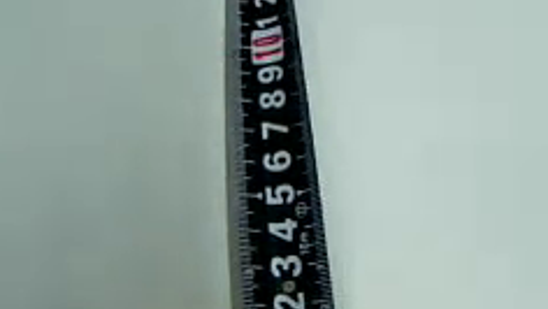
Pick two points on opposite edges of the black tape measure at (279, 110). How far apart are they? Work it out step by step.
True size ≈ 2.4 cm
Edges: (230, 117), (308, 107)
Size in the image = √((308 − 230)² + (117 − 107)²) = 79 px
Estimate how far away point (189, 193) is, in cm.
14.6
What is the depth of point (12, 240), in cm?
13.6
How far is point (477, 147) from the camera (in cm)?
15.7
